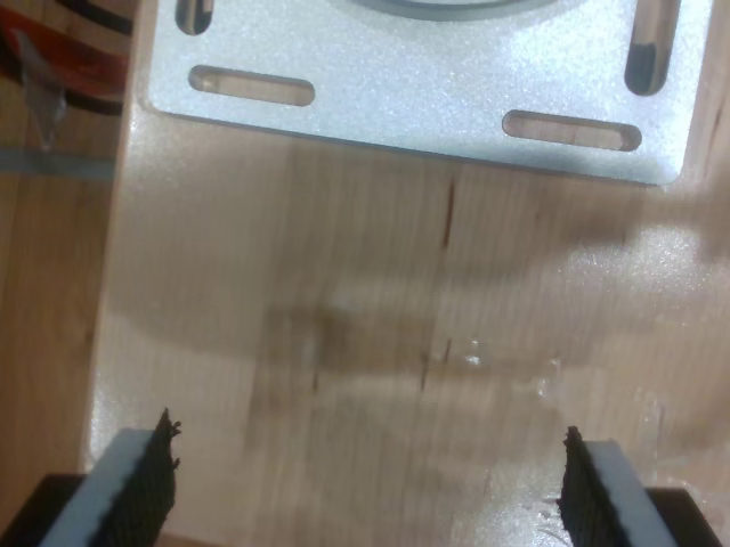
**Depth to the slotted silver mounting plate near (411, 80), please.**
It's 163 millimetres away.

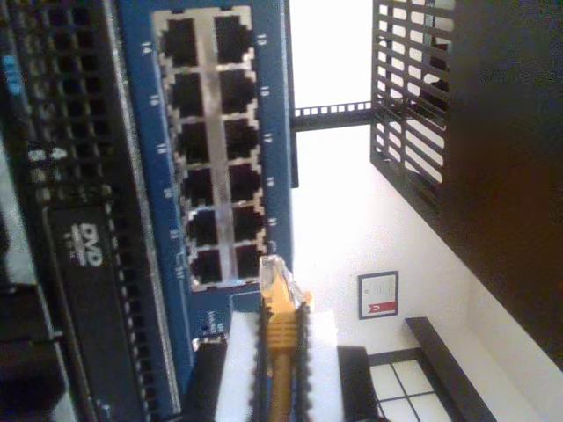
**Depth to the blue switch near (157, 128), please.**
It's 152 millimetres away.

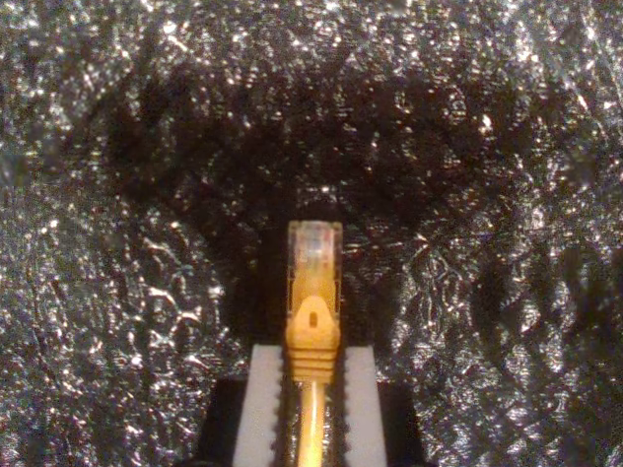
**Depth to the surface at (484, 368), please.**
It's 155 millimetres away.

